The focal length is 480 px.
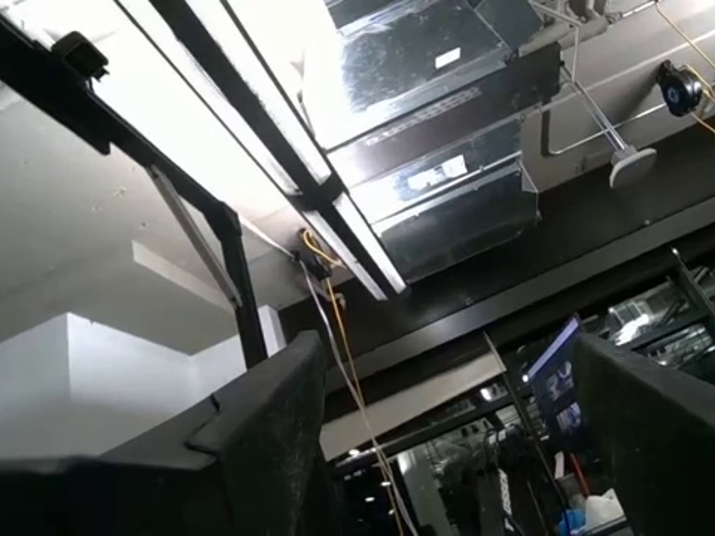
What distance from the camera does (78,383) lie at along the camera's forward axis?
2.92 meters

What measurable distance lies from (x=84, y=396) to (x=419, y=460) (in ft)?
7.31

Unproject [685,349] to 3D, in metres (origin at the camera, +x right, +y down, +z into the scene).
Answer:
(2.329, 0.577, 3.175)

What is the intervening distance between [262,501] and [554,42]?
8.066ft

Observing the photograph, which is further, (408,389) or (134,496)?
(408,389)

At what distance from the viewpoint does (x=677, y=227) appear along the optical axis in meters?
3.21

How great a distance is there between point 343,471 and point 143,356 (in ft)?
5.33

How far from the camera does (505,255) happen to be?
355.2 cm

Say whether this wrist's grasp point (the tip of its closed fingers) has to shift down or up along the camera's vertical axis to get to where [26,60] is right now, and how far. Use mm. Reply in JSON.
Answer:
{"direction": "up", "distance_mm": 283}

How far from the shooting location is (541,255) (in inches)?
136.33

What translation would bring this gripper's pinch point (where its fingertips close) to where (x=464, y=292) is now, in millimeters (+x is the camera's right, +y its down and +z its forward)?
(780, 164, 3444)

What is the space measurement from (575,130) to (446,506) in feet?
9.23

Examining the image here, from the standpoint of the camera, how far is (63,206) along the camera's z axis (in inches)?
102.14

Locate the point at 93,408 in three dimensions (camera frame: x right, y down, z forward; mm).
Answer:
(-1480, 796, 2899)

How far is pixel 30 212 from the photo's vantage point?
2568mm

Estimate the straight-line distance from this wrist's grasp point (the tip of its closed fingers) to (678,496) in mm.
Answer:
50

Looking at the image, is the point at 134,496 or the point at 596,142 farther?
the point at 596,142

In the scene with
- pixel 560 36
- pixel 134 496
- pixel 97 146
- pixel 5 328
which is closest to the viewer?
pixel 134 496

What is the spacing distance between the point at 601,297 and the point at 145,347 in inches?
128.18

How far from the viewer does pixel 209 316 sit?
369.7 centimetres

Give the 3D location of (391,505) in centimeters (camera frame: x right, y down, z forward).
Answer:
(25.3, 173.3, 351.2)

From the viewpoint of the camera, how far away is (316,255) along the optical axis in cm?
342.0

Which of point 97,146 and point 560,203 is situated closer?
point 97,146

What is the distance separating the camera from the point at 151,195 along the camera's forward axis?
2705 mm

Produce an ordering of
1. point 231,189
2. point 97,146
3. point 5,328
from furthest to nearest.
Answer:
1. point 5,328
2. point 231,189
3. point 97,146

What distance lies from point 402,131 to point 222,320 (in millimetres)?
2211

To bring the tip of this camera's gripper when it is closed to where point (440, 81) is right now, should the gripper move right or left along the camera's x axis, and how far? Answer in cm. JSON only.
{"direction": "right", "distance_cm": 34.1}
